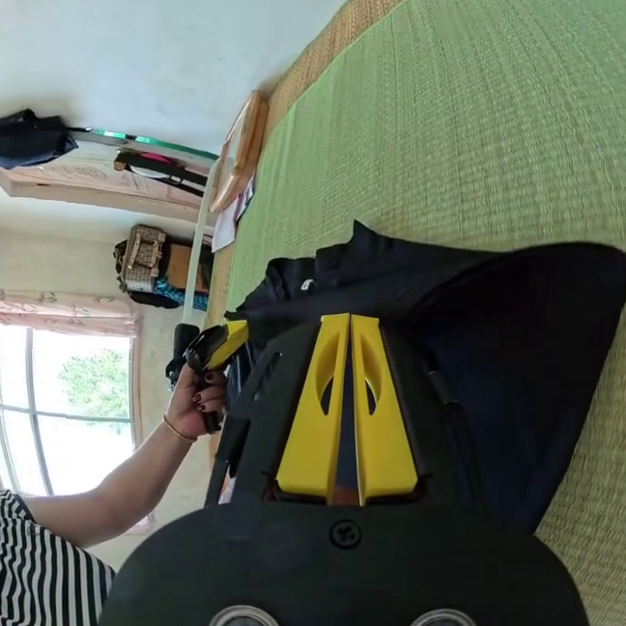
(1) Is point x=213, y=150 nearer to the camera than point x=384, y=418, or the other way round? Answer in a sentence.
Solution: Between point x=384, y=418 and point x=213, y=150, the one that comes first in depth is point x=384, y=418.
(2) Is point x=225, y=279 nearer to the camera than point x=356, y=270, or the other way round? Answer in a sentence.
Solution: Between point x=356, y=270 and point x=225, y=279, the one that comes first in depth is point x=356, y=270.
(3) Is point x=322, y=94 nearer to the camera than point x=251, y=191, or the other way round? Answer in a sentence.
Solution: Between point x=251, y=191 and point x=322, y=94, the one that comes first in depth is point x=322, y=94.
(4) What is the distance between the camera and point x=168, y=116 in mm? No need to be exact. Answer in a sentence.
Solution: Point x=168, y=116 is at a depth of 917 millimeters.
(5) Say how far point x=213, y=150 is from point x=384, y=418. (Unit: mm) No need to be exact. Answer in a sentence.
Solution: The Euclidean distance from point x=213, y=150 to point x=384, y=418 measures 1490 millimeters.
